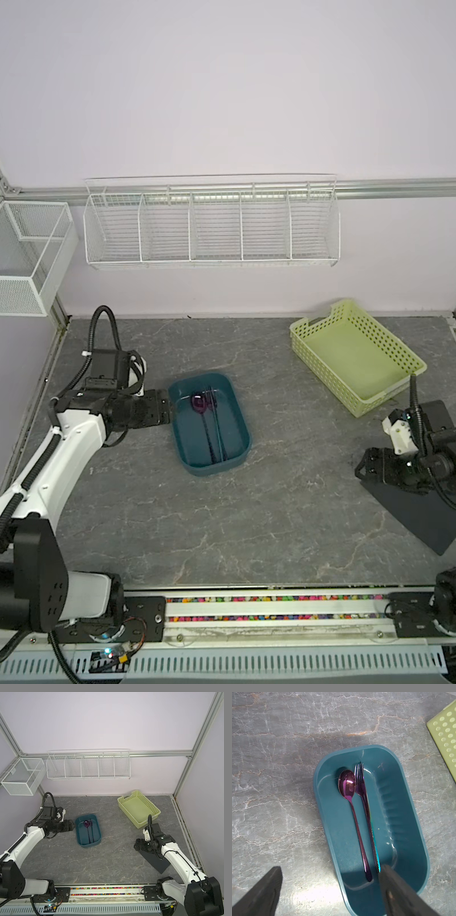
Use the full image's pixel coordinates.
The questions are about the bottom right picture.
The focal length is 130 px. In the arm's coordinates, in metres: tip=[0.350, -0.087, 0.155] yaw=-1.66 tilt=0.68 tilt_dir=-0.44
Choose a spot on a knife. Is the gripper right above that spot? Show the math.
Knife: pixel (374, 843)
Spot straight below the gripper: (305, 845)
Gap right in the image: about 0.135 m
Gap up in the image: about 0.000 m
Image right, in the arm's axes = (cos(yaw), sin(yaw)) = (cos(-1.66), sin(-1.66)) = (-0.089, -0.996)
Image up, in the arm's axes = (-sin(yaw), cos(yaw)) = (0.996, -0.089)
Move = gap right * image right + gap up * image up = 0.135 * (-0.089, -0.996) + 0.000 * (0.996, -0.089) = (-0.012, -0.134) m
New position = tip + move = (0.350, -0.087) + (-0.012, -0.134) = (0.338, -0.221) m
Length of the move = sqrt((-0.012)^2 + (-0.134)^2) = 0.135 m
Lined up (within 0.02 m)? 0.135 >= 0.02, so no
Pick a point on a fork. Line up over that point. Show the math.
Fork: pixel (360, 779)
Spot straight below the gripper: (305, 845)
Gap right in the image: about 0.104 m
Gap up in the image: about 0.120 m
Image right, in the arm's axes = (cos(yaw), sin(yaw)) = (cos(-1.66), sin(-1.66)) = (-0.089, -0.996)
Image up, in the arm's axes = (-sin(yaw), cos(yaw)) = (0.996, -0.089)
Move = gap right * image right + gap up * image up = 0.104 * (-0.089, -0.996) + 0.120 * (0.996, -0.089) = (0.110, -0.114) m
New position = tip + move = (0.350, -0.087) + (0.110, -0.114) = (0.460, -0.201) m
Length of the move = sqrt(0.110^2 + (-0.114)^2) = 0.158 m
Lined up before the move (within 0.02 m)? 0.158 >= 0.02, so no
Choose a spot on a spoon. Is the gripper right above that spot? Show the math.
Spoon: pixel (348, 785)
Spot straight below the gripper: (305, 845)
Gap right in the image: about 0.074 m
Gap up in the image: about 0.104 m
Image right, in the arm's axes = (cos(yaw), sin(yaw)) = (cos(-1.66), sin(-1.66)) = (-0.089, -0.996)
Image up, in the arm's axes = (-sin(yaw), cos(yaw)) = (0.996, -0.089)
Move = gap right * image right + gap up * image up = 0.074 * (-0.089, -0.996) + 0.104 * (0.996, -0.089) = (0.097, -0.083) m
New position = tip + move = (0.350, -0.087) + (0.097, -0.083) = (0.447, -0.170) m
Length of the move = sqrt(0.097^2 + (-0.083)^2) = 0.128 m
Lined up (within 0.02 m)? 0.128 >= 0.02, so no
